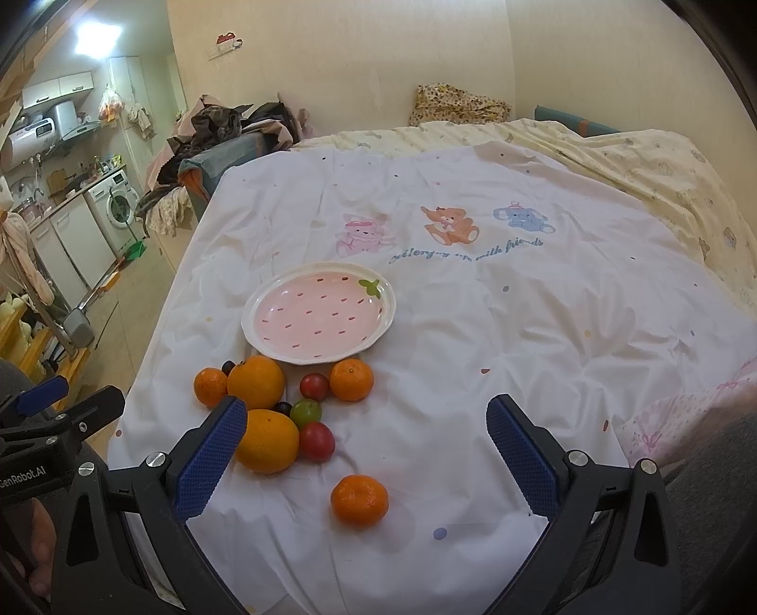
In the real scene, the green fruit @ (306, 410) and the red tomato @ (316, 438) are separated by 0.04 m, point to point.
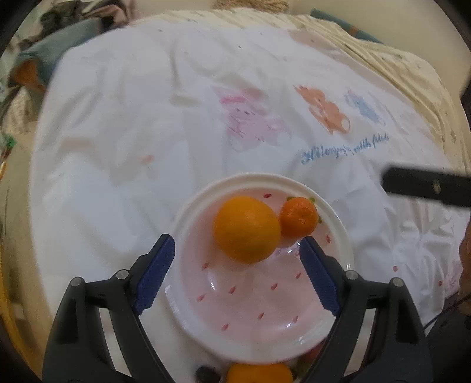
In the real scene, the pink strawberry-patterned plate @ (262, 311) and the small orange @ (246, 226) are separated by 0.09 m, point to point.
